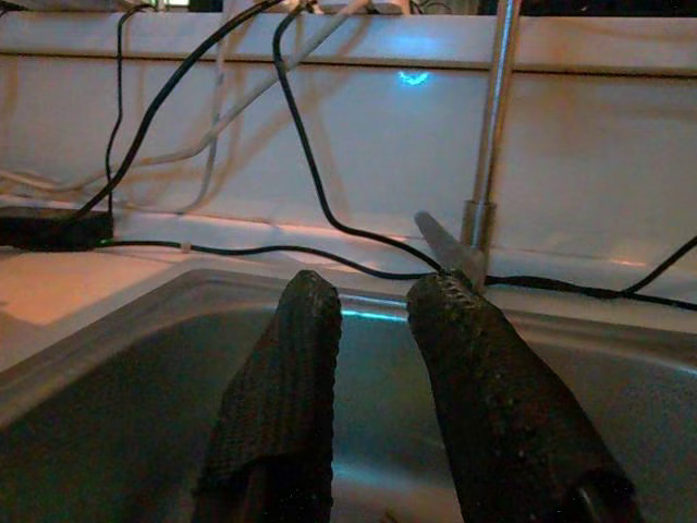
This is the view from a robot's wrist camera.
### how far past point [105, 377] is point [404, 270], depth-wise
Around 13.9 cm, I think.

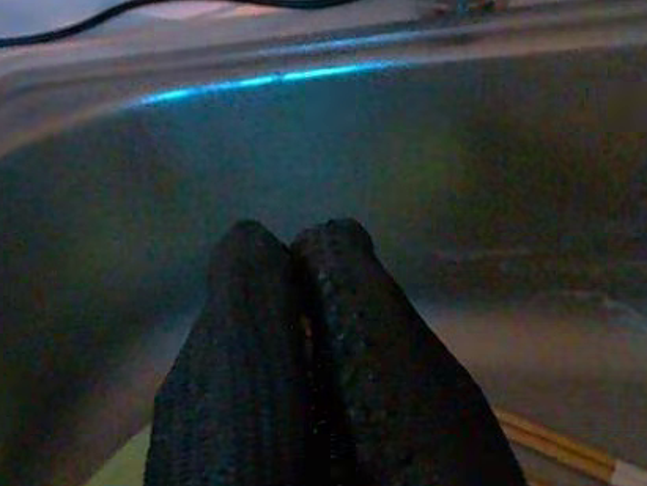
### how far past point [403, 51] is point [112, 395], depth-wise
Around 4.5 cm, I think.

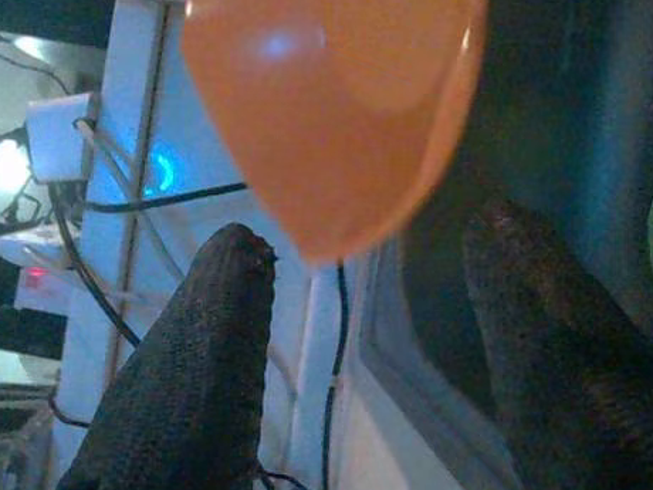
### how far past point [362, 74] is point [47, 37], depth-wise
Around 29.3 cm, I think.

